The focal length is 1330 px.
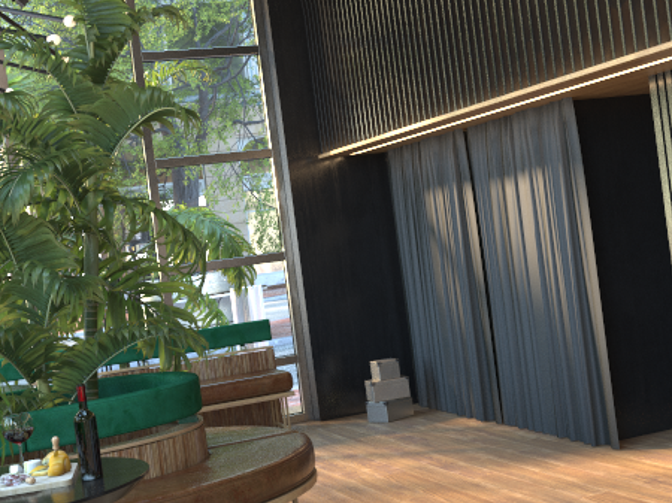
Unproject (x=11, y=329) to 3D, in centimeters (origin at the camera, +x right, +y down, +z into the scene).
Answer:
(-139, 33, 598)

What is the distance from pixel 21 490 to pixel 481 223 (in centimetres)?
510

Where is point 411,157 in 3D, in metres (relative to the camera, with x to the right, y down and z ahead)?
(0.57, -0.71, 10.00)

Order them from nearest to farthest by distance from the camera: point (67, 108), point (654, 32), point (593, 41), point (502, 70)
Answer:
point (654, 32), point (593, 41), point (67, 108), point (502, 70)

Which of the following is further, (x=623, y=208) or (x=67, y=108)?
(x=623, y=208)

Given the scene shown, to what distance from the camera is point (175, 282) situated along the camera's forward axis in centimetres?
715

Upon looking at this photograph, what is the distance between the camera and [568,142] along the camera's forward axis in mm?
7499

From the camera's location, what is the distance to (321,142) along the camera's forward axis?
1043cm

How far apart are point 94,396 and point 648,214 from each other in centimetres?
336

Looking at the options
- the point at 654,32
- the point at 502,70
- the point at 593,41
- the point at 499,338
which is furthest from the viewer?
the point at 499,338

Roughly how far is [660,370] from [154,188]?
14.0 feet

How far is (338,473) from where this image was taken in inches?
315

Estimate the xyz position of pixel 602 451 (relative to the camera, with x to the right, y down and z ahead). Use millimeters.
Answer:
(1514, 1139, 7438)

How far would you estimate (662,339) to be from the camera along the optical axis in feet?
25.6

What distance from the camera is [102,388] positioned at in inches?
272

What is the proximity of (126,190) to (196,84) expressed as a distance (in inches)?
38.6

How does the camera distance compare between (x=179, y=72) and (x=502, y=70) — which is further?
(x=179, y=72)

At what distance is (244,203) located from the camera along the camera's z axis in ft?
34.4

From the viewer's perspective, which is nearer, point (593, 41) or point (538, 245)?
point (593, 41)

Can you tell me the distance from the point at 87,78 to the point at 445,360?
13.8ft

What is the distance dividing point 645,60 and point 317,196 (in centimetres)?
479

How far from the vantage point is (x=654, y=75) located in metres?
6.63

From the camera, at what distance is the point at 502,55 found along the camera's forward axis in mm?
7154
